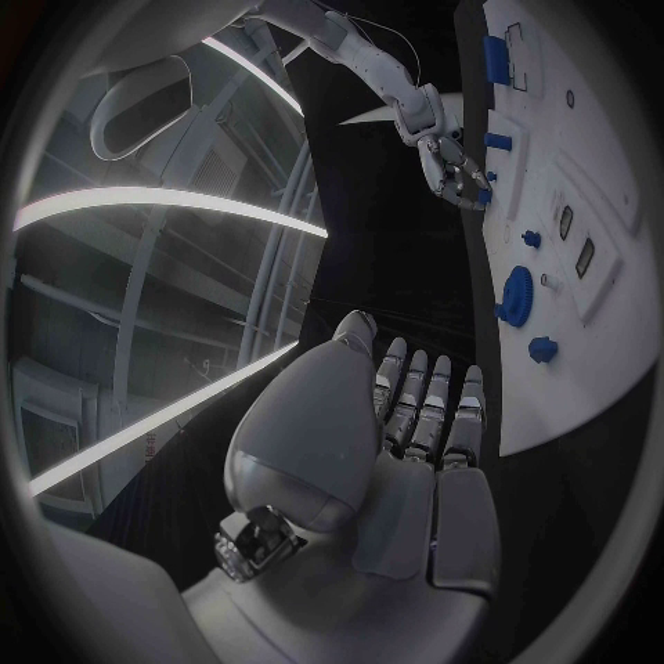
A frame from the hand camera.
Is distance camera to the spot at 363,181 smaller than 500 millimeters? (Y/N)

N

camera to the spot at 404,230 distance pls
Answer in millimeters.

~1339 millimeters

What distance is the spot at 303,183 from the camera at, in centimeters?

~232.6 centimeters

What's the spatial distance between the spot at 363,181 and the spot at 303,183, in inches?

~59.7 inches

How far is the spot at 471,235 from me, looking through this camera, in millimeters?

~415 millimeters

